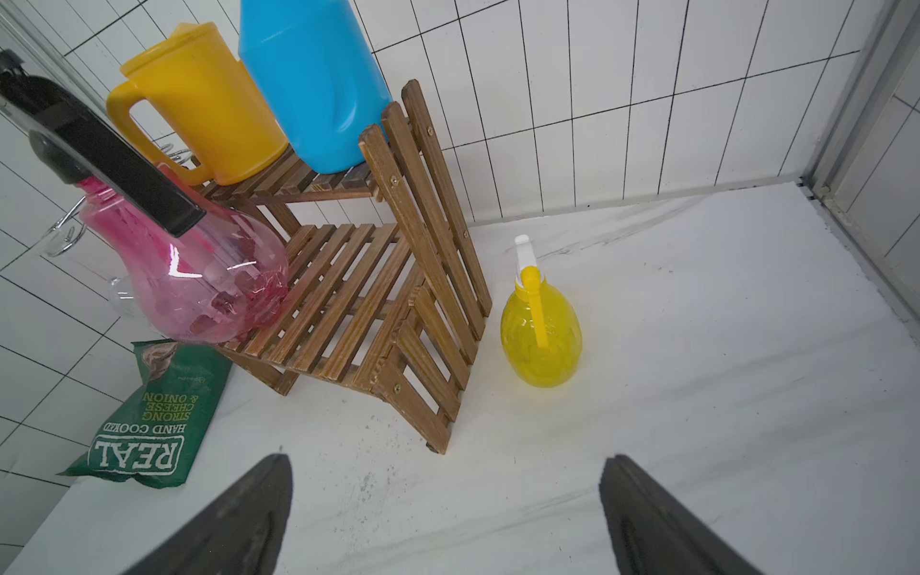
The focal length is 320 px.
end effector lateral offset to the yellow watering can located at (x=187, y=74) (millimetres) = 244 to the left
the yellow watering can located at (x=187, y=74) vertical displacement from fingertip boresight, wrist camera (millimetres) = 120 up
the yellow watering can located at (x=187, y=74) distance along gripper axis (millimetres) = 284
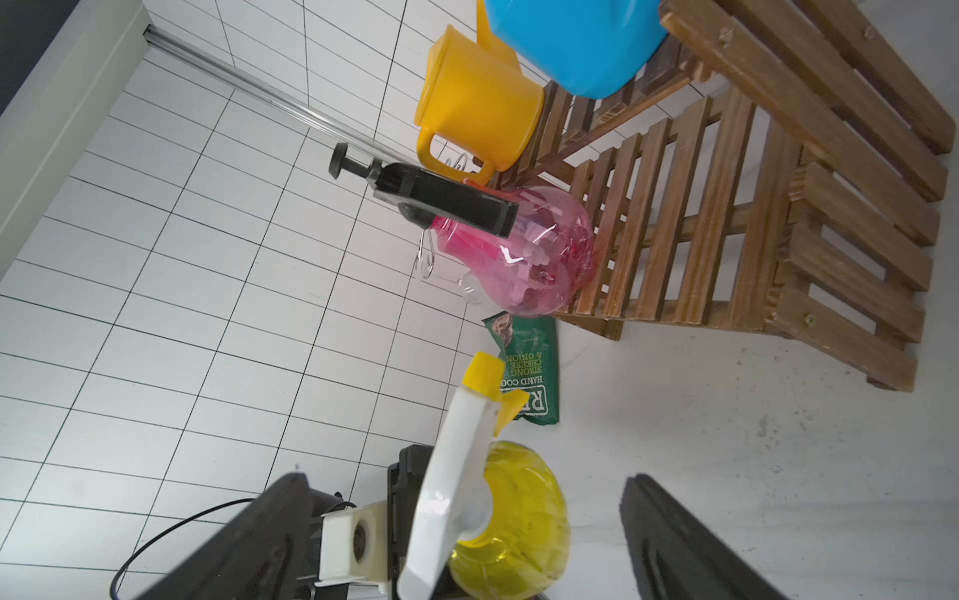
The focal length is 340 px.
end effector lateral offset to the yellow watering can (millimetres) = 13 to the right
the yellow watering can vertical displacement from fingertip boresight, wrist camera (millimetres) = 101 up
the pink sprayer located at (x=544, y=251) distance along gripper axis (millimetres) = 279
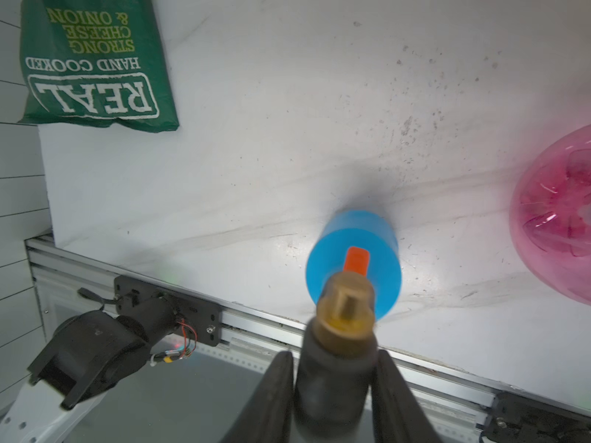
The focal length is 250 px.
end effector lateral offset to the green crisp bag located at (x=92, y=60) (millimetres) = 292 to the left
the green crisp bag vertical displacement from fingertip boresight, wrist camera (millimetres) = 117 up
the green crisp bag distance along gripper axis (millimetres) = 282
